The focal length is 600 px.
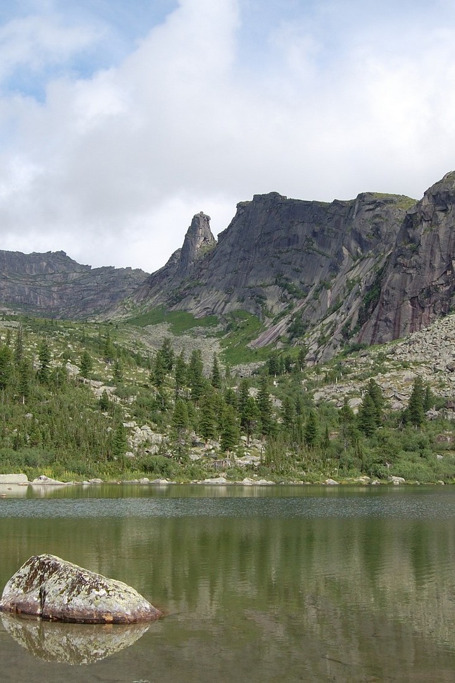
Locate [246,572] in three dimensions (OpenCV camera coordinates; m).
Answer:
(1.07, 13.21, 34.44)

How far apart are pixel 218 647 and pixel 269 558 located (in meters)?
18.3

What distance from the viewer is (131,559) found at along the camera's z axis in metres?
37.4

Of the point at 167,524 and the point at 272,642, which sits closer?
the point at 272,642

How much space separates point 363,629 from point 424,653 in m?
3.29

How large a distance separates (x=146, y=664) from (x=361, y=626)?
9.43 m

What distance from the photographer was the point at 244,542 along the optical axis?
4566 cm

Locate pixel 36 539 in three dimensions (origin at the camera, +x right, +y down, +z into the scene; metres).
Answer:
(-14.13, 14.69, 44.53)

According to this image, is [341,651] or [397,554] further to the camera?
[397,554]

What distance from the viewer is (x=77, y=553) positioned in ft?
128

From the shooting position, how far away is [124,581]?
102ft

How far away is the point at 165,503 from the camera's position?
78.8m

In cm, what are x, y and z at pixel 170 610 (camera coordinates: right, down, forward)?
(-246, 1169, 2611)

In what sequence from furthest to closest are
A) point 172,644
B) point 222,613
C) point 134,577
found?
point 134,577 → point 222,613 → point 172,644

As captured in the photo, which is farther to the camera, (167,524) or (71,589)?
(167,524)

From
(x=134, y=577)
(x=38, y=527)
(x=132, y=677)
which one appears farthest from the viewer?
(x=38, y=527)

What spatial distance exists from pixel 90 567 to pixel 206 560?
24.8ft

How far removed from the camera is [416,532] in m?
52.4

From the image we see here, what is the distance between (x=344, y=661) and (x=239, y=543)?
2580 centimetres

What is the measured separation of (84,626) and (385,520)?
145 ft

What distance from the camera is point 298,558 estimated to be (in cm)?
3916

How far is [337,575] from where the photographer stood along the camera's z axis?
112ft

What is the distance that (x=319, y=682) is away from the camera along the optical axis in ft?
58.2
